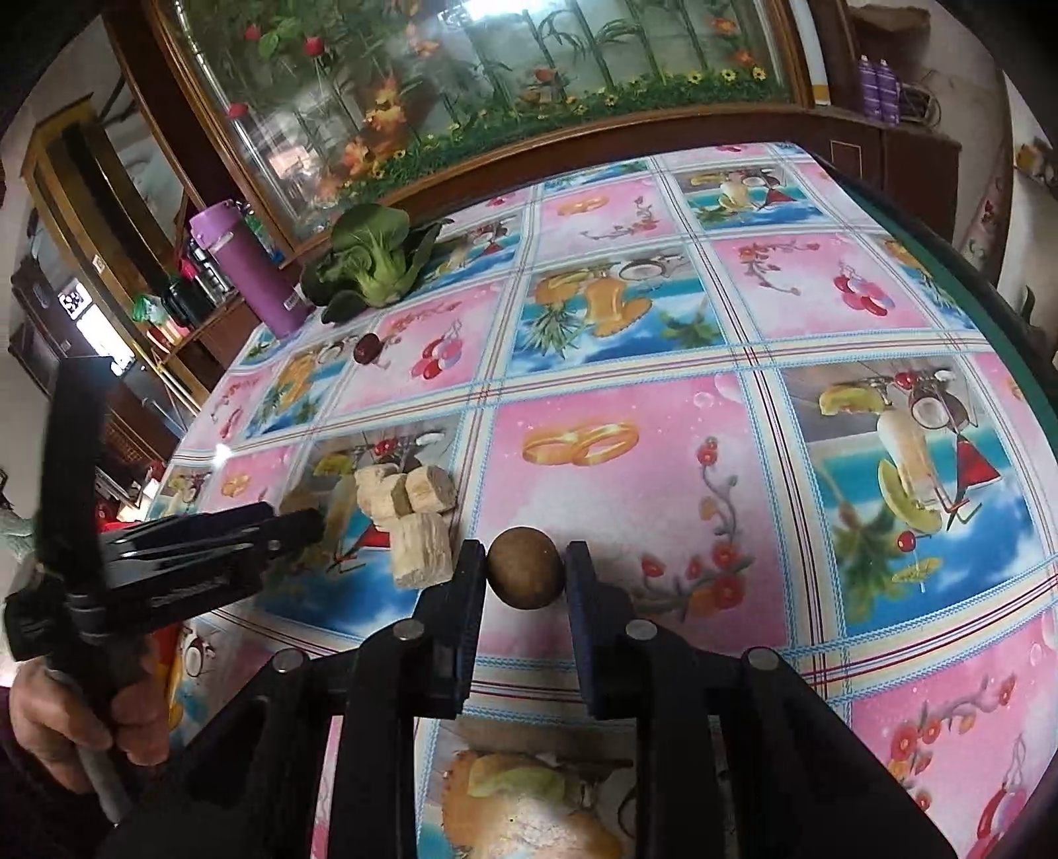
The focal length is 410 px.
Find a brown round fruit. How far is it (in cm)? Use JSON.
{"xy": [527, 577], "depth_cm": 10.9}
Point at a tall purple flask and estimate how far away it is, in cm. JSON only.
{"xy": [218, 228], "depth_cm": 33.9}
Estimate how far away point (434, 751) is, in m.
0.116
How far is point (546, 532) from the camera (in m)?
0.162
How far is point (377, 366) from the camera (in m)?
0.300
